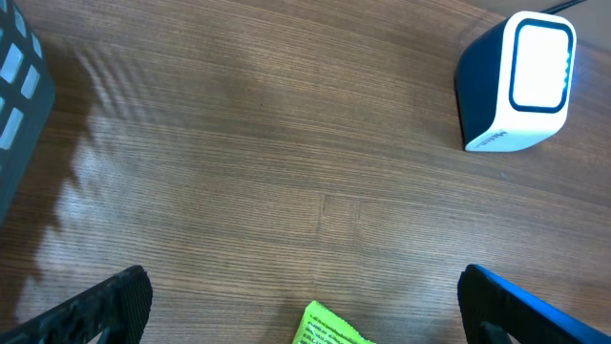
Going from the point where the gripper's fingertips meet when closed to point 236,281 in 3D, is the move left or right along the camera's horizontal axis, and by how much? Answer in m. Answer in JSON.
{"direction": "left", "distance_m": 0.058}

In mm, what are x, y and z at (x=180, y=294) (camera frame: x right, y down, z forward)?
(-101, 98, 247)

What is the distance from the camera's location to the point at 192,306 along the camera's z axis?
0.25 metres

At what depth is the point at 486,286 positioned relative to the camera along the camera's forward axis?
82 mm

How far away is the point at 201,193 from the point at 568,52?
37.7cm

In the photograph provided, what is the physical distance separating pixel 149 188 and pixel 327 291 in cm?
17.8

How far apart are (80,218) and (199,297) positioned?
112 millimetres

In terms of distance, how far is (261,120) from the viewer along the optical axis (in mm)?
296

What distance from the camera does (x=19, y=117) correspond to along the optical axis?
0.659 ft

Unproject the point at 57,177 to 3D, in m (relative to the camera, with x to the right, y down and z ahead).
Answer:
(-0.198, 0.003, 0.243)

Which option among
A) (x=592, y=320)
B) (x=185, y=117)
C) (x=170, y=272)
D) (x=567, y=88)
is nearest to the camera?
(x=170, y=272)

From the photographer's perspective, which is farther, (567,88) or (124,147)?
(567,88)

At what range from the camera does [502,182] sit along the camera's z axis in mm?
352

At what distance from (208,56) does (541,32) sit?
12.57 inches

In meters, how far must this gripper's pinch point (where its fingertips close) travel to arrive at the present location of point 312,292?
0.19

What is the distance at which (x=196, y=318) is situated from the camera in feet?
0.81

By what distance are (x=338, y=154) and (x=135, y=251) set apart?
0.647ft

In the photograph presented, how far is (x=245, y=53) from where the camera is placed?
1.007ft

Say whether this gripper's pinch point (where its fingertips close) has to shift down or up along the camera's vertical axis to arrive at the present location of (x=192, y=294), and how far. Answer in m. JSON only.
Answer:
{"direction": "down", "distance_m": 0.065}

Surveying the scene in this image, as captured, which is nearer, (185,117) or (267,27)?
(185,117)

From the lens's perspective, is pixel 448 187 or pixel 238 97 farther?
pixel 448 187

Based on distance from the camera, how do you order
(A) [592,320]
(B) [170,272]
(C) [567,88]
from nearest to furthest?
(B) [170,272] < (C) [567,88] < (A) [592,320]

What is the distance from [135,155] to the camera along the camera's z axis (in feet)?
0.86

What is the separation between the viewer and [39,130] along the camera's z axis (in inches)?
9.53

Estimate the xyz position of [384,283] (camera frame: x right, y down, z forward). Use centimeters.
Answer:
(7.3, 10.4, 29.1)

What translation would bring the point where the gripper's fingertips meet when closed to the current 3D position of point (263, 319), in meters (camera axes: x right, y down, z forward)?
(-0.035, 0.089, 0.163)

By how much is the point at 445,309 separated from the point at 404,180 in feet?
0.43
